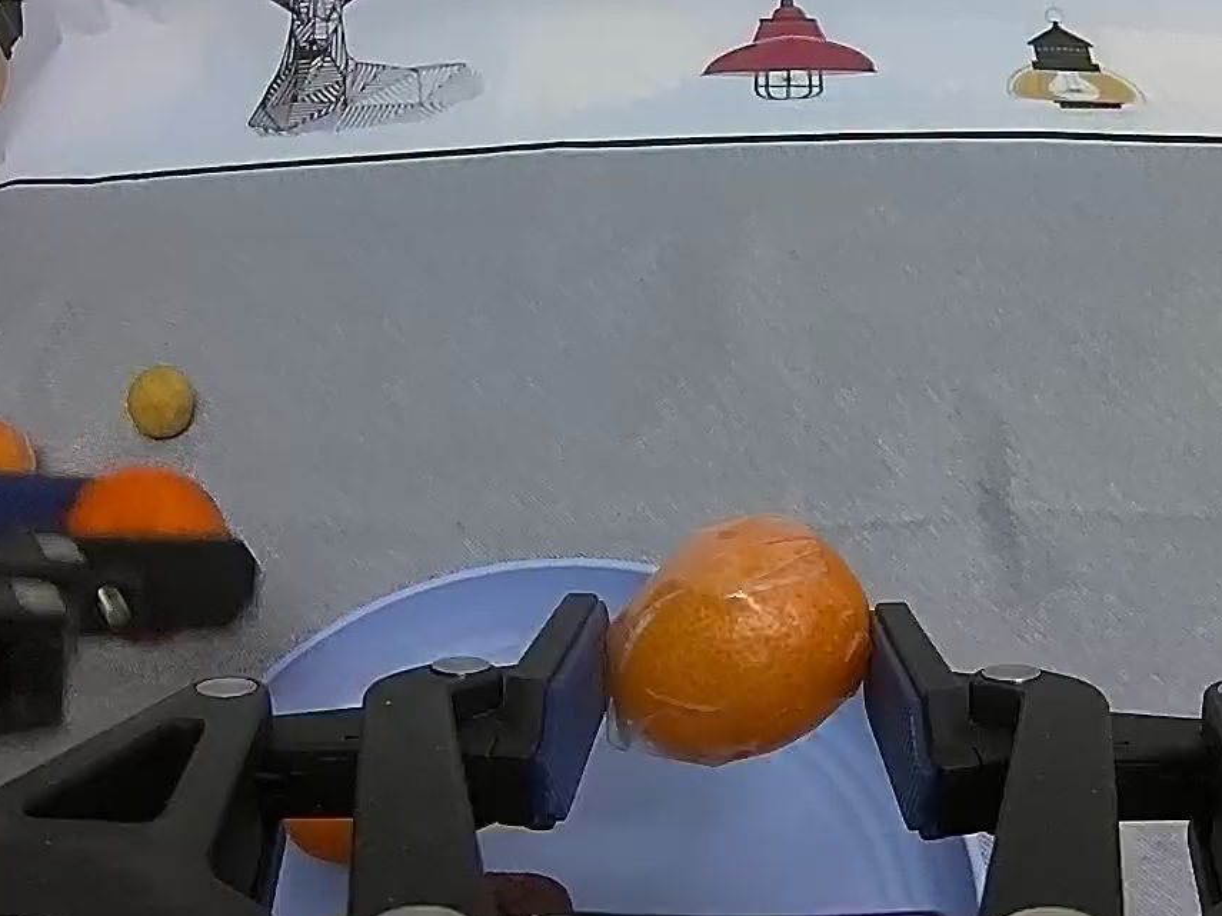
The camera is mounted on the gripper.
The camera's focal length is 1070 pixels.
Operator: If this photo were printed on thin paper and viewed from the back against a light, which side would the yellow fruit seen at <163, 399> be on, right or left?
Robot: Right.
Operator: After a quarter turn clockwise of the image, which of the plastic-wrapped orange seen at <743, 638> or the yellow fruit seen at <163, 399> lies closer to the right edge?
Robot: The yellow fruit.
Operator: Is a rightward move in the image the correct choice for getting from the plastic-wrapped orange seen at <743, 638> to the yellow fruit seen at <163, 399>?
Robot: No.
Operator: In a camera coordinate system whose z axis points into the scene, would the yellow fruit seen at <163, 399> sit at a lower z than the plastic-wrapped orange seen at <743, 638>?
Robot: No.
Operator: To touch the yellow fruit seen at <163, 399>, would the camera have to travel farther than the plastic-wrapped orange seen at <743, 638> is from it?
Robot: Yes.
Operator: If each object's y is its pixel distance from the top edge of the image, which is farther from zero, the yellow fruit seen at <163, 399> or the plastic-wrapped orange seen at <743, 638>?
Robot: The plastic-wrapped orange.
